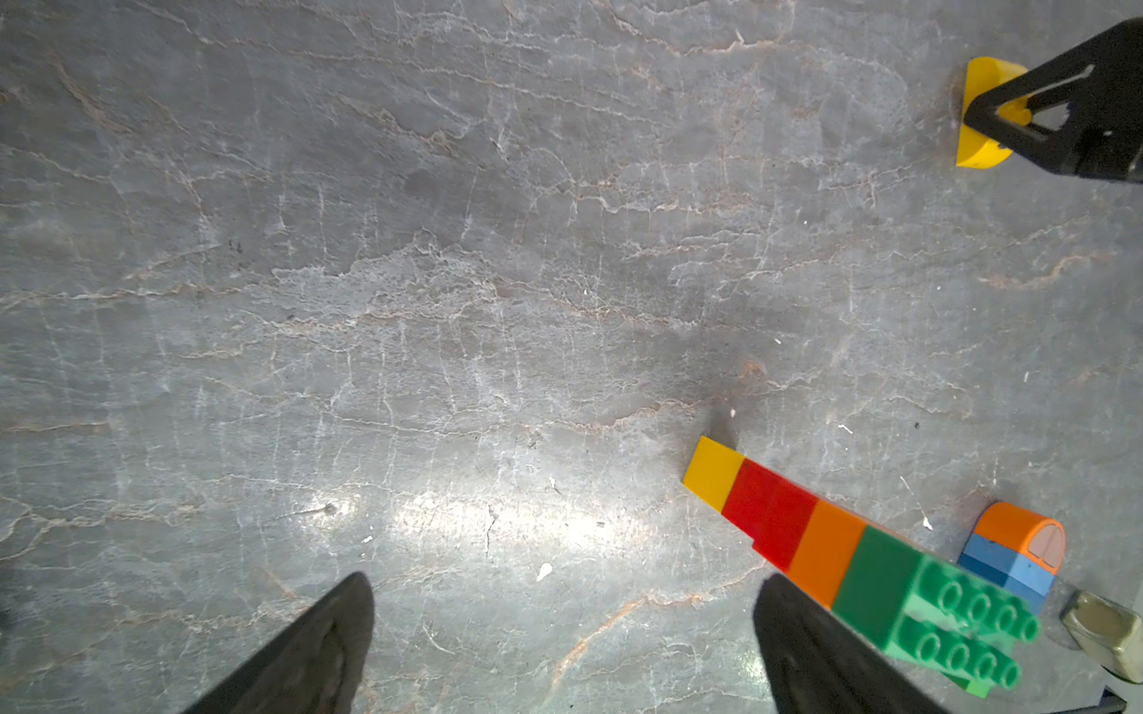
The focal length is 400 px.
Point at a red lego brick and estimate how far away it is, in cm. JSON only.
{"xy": [768, 507], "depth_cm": 18.2}
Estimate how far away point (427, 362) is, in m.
0.196
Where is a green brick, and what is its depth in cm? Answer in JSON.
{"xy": [934, 616], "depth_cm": 12.1}
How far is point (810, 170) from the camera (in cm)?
24.8
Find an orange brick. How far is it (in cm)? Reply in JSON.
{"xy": [835, 529], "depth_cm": 14.7}
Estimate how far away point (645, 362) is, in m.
0.232
